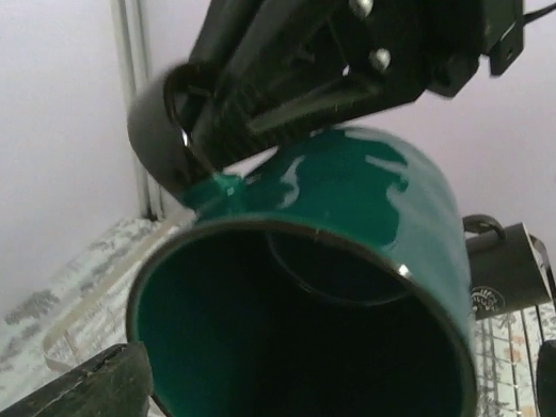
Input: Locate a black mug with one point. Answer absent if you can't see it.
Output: [507, 271]
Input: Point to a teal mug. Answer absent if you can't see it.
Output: [347, 224]
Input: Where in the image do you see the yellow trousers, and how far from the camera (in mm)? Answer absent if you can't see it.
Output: absent
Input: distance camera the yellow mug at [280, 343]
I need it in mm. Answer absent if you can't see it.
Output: absent
